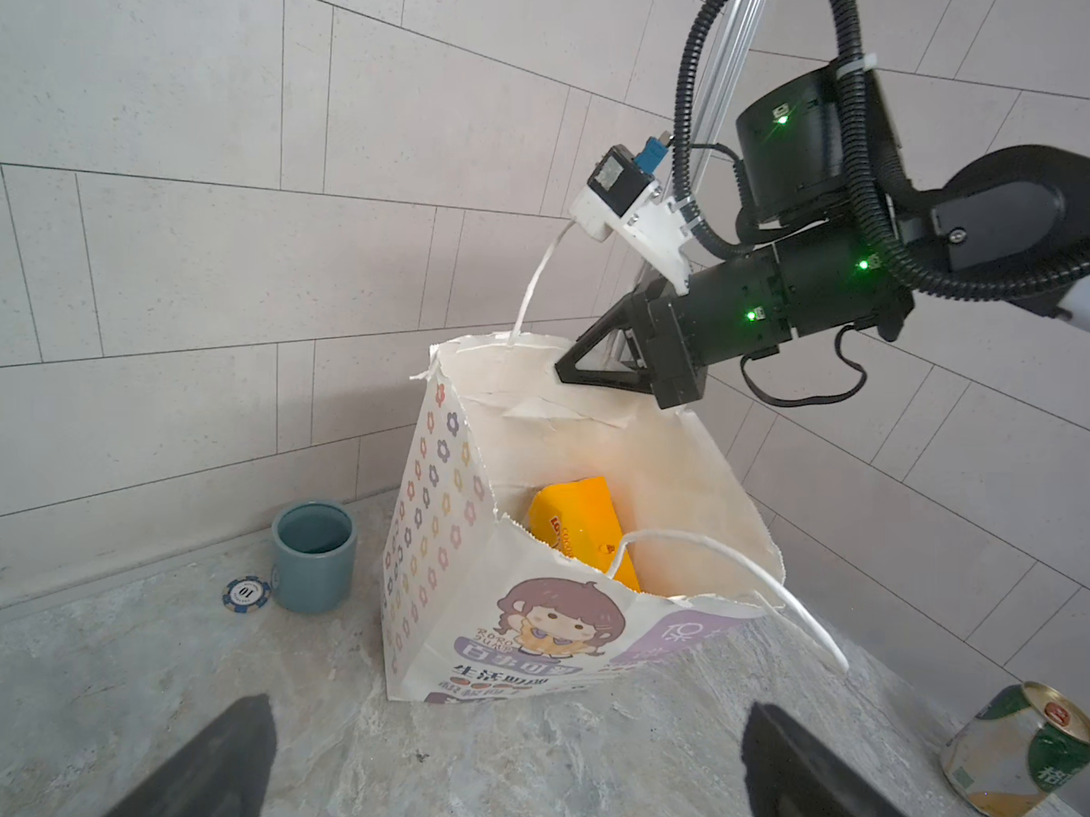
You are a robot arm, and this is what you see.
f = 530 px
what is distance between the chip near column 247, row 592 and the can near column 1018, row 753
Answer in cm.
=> 71.0
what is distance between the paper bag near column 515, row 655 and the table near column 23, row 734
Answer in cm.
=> 35.2
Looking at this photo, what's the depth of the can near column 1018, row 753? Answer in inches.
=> 18.2
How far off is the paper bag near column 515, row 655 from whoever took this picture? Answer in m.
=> 0.363
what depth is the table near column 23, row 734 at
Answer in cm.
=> 37.2
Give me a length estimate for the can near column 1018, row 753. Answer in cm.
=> 12.8
